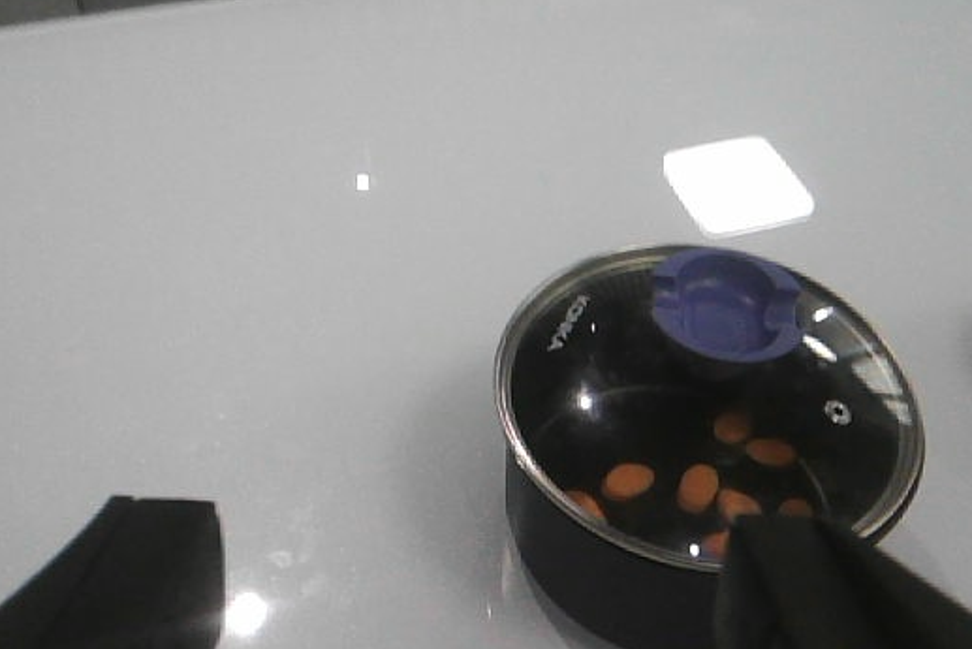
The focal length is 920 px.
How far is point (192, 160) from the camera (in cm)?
63.9
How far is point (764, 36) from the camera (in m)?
0.758
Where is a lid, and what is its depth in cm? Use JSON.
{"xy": [728, 348], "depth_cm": 34.1}
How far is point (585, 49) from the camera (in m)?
0.743
